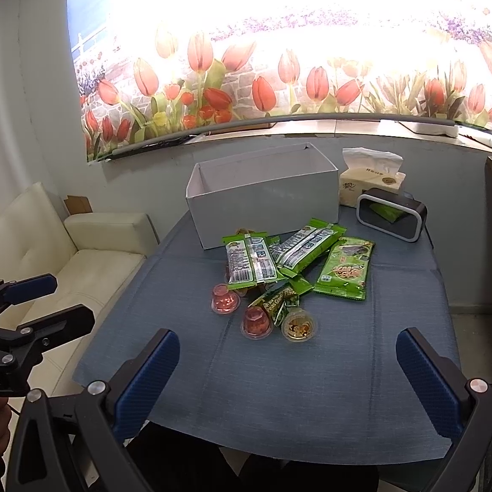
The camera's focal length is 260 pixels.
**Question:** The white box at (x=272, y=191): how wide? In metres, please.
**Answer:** 0.283

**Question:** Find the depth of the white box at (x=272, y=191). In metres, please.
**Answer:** 0.465

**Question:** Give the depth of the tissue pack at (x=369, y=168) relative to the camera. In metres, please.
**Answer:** 0.531

